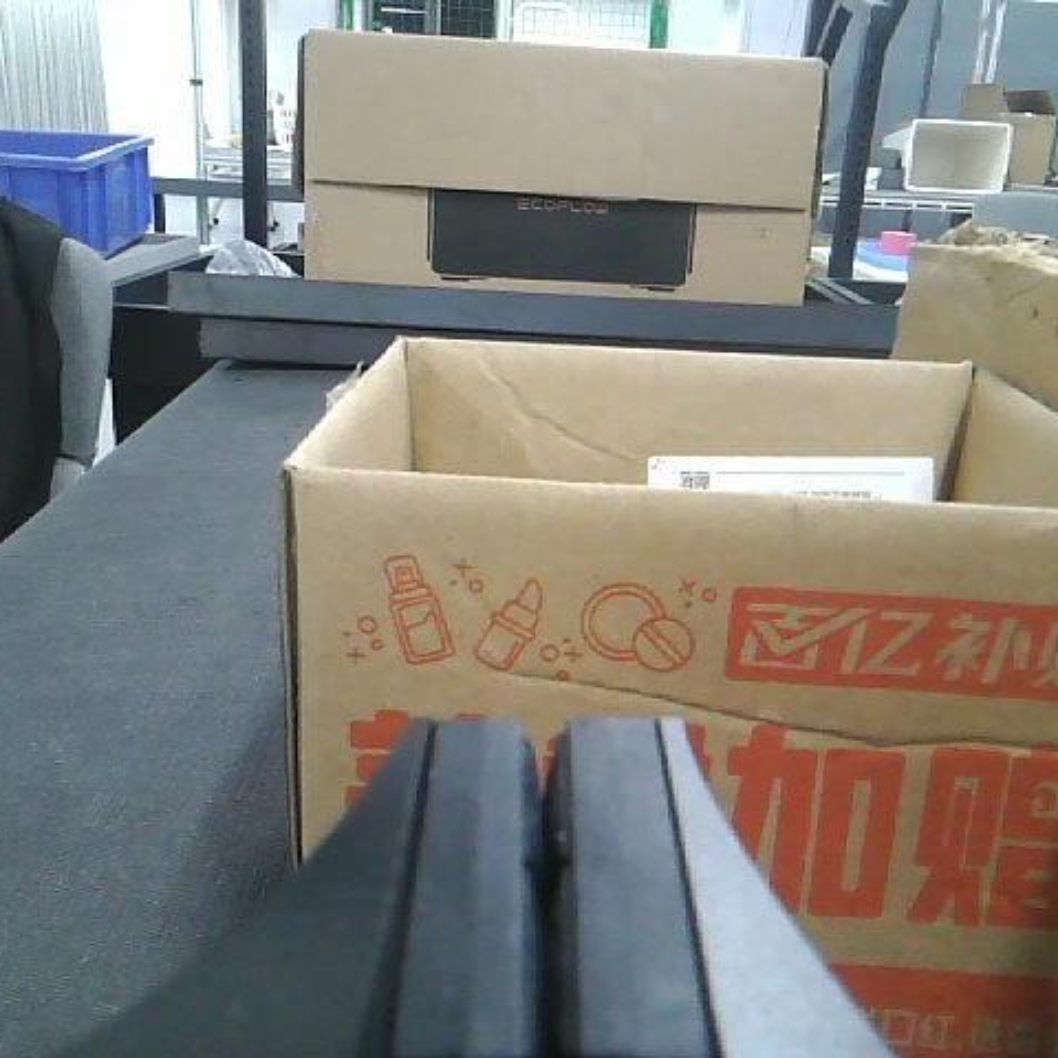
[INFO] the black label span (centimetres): 24.9
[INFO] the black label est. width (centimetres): 7.4
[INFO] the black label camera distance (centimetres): 101.3
